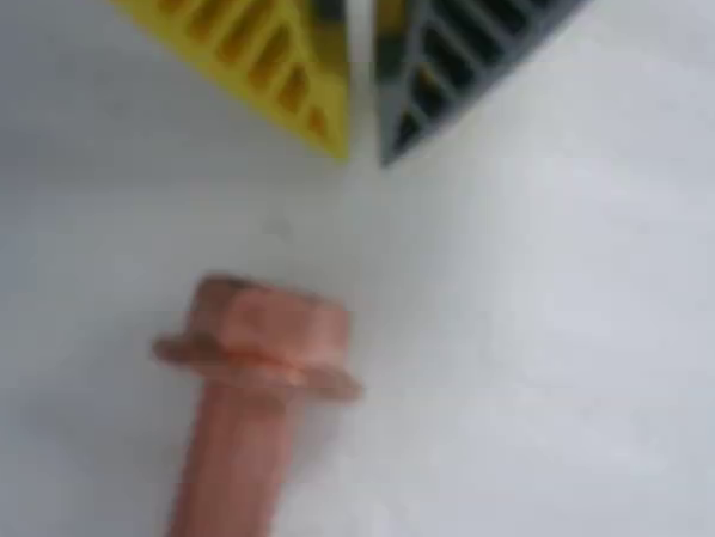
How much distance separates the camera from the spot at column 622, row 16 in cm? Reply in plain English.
Looks like 14.0 cm.
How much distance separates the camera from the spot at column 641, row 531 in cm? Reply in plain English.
Looks like 14.6 cm.
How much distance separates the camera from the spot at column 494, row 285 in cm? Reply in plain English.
Looks like 14.2 cm.
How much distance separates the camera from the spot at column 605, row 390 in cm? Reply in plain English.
Looks like 14.4 cm.
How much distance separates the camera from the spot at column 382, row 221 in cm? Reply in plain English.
Looks like 14.1 cm.
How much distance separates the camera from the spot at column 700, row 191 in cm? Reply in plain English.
Looks like 14.3 cm.
